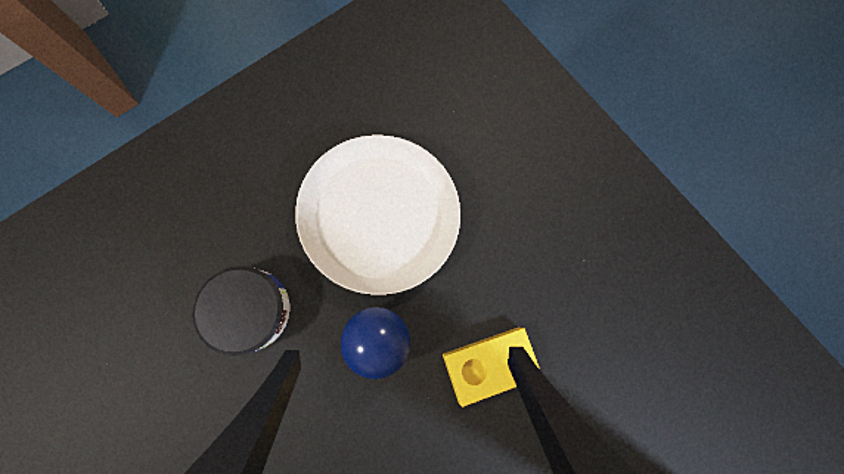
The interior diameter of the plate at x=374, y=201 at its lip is 17.2 cm.
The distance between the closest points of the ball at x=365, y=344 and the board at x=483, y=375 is 4.1 cm.
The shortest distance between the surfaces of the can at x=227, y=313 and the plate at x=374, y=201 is 4.0 cm.
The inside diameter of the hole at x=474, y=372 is 2.6 cm.
